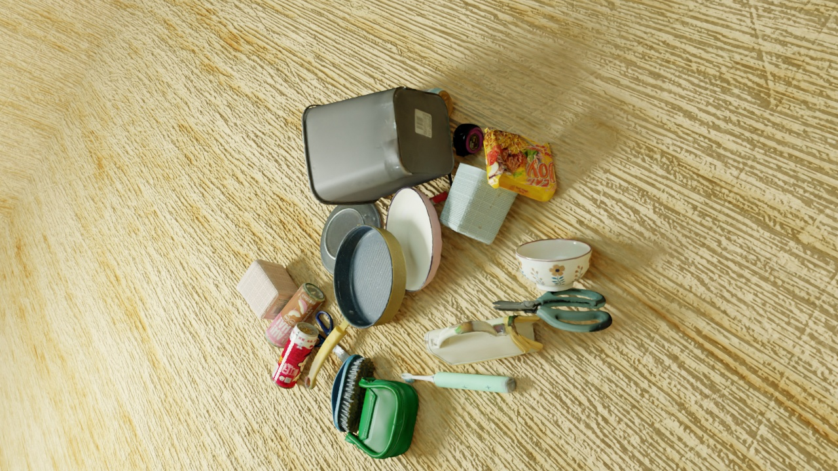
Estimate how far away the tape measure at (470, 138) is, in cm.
111.1
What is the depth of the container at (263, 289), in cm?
132.1
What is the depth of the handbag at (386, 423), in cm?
105.4
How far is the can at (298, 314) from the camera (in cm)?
127.4
